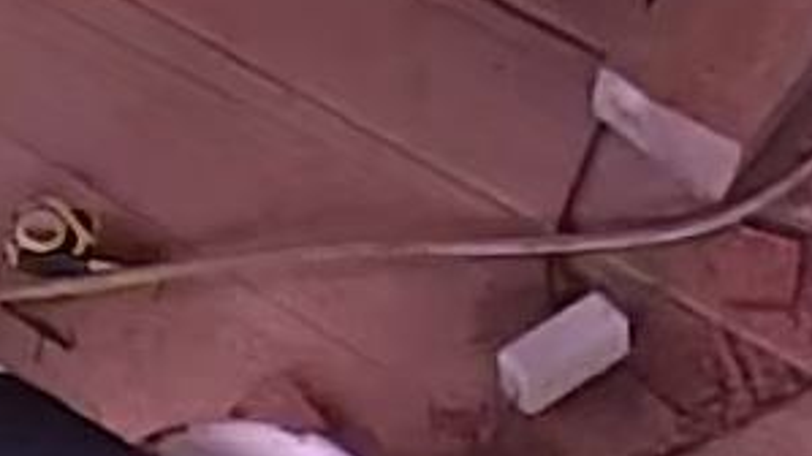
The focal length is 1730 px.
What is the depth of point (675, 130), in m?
1.538
